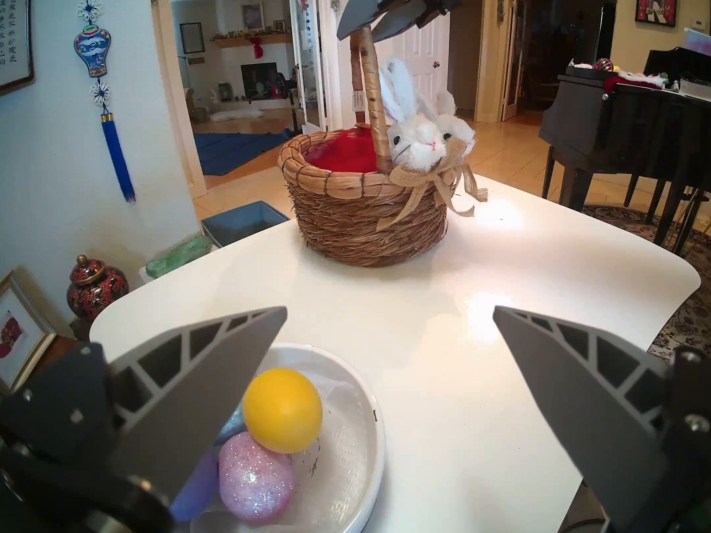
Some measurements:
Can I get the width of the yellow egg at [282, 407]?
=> 4.0 centimetres.
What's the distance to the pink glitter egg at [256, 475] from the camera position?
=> 13.9 centimetres.
